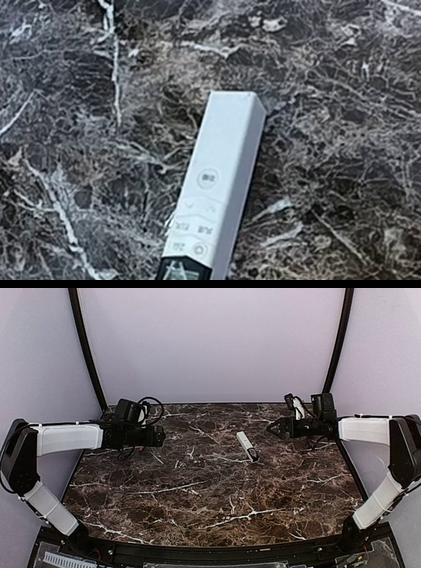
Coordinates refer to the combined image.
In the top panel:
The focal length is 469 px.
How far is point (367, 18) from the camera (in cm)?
28.2
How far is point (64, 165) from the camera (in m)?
0.327
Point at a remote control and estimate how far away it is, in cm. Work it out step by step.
Position in the image: (204, 224)
Endpoints: (171, 216), (237, 234)
Size in the image = √((237 − 171)² + (234 − 216)²) = 68 px
Physical size ≈ 3.6 cm
Distance = focal length × physical size ÷ size in the image = 469 × 3.6 ÷ 68 = 24.8 cm
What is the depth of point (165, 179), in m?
0.286
